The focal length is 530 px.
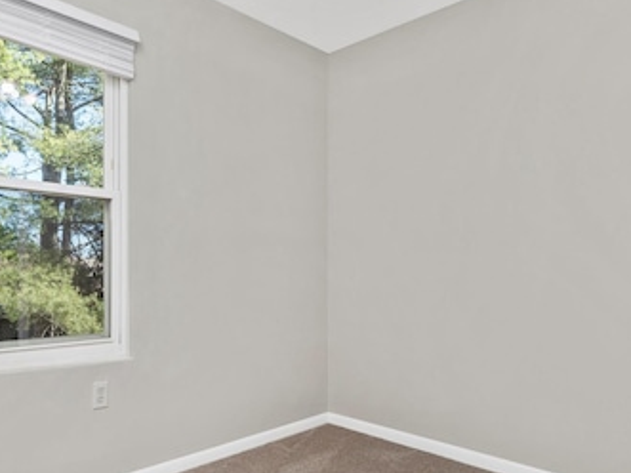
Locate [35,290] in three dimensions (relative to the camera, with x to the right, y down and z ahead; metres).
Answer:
(-1.23, 0.24, 2.19)

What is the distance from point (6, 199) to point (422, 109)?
87.6 inches

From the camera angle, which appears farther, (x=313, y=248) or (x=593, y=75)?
(x=313, y=248)

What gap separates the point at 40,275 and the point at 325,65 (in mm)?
2295

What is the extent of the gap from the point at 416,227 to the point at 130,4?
1911mm

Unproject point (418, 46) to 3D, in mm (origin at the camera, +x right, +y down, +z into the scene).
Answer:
(560, -1081, 3178)

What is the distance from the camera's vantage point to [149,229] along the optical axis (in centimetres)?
252

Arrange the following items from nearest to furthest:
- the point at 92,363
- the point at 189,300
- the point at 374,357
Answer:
the point at 92,363 → the point at 189,300 → the point at 374,357

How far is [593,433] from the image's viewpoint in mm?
2541

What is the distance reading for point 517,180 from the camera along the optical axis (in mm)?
2804

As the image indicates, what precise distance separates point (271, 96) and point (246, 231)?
0.84 metres

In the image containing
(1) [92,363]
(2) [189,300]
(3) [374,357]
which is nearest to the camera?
(1) [92,363]

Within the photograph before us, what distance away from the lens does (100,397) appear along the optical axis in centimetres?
227

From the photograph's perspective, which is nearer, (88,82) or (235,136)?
(88,82)

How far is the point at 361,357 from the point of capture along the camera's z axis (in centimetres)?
337

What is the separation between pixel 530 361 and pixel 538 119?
3.82 ft

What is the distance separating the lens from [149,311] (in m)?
2.51

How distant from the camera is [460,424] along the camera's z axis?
9.66 feet

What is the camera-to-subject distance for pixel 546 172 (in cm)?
272

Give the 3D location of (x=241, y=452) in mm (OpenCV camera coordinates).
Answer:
(-424, 1190, 2888)

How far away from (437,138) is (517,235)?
69cm

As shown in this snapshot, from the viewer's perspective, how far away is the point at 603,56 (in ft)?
8.46

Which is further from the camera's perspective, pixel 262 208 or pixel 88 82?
pixel 262 208
